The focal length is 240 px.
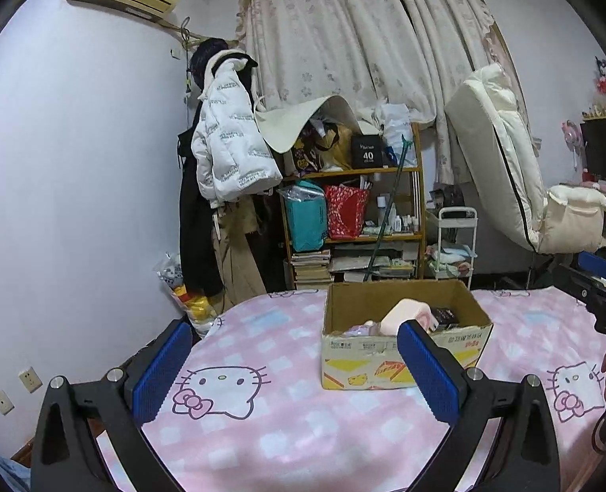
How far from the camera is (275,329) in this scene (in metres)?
0.495

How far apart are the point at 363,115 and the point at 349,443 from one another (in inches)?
56.33

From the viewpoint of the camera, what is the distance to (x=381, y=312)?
41.7cm

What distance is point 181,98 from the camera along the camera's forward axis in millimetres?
1196

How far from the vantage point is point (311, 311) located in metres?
0.554

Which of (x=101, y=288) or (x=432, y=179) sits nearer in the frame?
(x=101, y=288)

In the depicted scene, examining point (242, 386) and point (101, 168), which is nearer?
point (242, 386)

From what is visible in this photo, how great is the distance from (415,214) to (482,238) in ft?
1.770

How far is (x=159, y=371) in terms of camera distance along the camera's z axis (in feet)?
0.222

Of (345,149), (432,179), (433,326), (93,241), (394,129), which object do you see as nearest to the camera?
(433,326)

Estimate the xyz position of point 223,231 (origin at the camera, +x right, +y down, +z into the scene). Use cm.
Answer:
(-36.9, -6.7, 110.4)

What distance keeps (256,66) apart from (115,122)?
79.5cm

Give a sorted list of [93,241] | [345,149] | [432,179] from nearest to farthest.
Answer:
[93,241]
[345,149]
[432,179]

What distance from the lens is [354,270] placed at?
48.03 inches

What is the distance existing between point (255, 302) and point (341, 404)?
0.414 m

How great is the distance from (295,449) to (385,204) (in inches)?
43.68

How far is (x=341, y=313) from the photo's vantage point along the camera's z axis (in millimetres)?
429

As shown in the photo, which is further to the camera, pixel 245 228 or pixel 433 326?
pixel 245 228

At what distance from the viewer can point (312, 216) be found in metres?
1.126

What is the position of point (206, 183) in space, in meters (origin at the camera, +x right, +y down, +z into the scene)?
(-0.410, -0.267, 0.965)

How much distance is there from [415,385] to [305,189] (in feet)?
3.179

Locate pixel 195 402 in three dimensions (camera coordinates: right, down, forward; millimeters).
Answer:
(-170, 250, 306)

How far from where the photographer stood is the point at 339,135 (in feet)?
3.561
